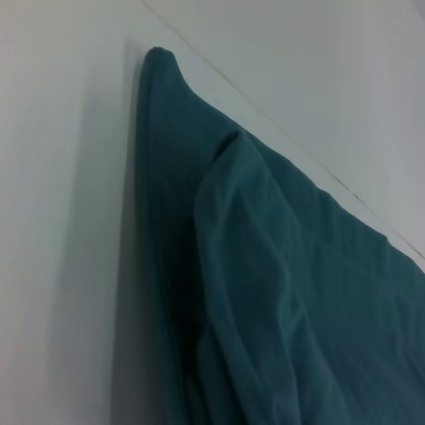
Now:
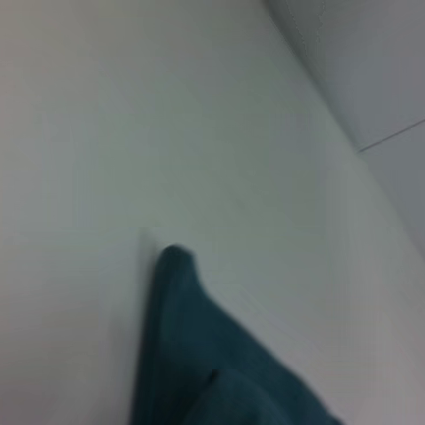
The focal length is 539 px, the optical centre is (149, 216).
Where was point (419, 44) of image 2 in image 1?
out of view
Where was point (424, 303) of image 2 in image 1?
out of view
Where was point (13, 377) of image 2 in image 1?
out of view
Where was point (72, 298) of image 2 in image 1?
[8, 254]
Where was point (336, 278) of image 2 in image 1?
[341, 127]
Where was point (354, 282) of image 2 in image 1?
[364, 125]
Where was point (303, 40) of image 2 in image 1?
out of view
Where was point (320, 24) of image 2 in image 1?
out of view
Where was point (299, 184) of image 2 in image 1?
[296, 26]
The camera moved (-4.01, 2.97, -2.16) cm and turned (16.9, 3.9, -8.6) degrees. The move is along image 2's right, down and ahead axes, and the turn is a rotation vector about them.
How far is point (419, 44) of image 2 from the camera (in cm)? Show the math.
Match in image 1: out of view, so can't triangulate
Depth by eye ~ 83.8 cm
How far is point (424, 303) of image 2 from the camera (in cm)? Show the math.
Match in image 1: out of view, so can't triangulate
Depth by eye ~ 85.6 cm
